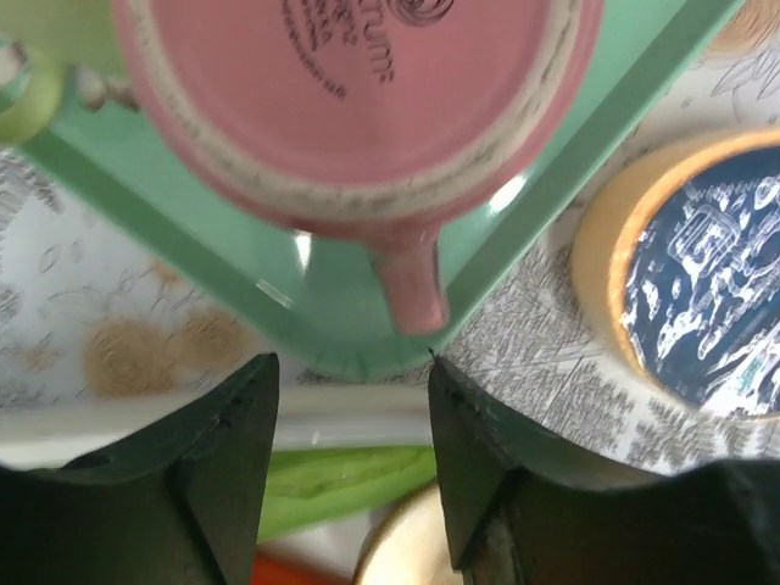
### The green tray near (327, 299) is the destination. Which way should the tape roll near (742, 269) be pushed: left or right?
Left

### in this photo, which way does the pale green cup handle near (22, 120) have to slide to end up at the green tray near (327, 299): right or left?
Right

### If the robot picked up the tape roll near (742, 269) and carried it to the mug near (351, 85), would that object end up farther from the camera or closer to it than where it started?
Closer

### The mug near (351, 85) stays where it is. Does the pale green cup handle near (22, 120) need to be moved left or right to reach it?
Right

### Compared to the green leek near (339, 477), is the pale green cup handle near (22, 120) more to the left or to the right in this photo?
Left

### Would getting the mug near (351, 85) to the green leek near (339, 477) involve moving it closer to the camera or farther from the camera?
Farther

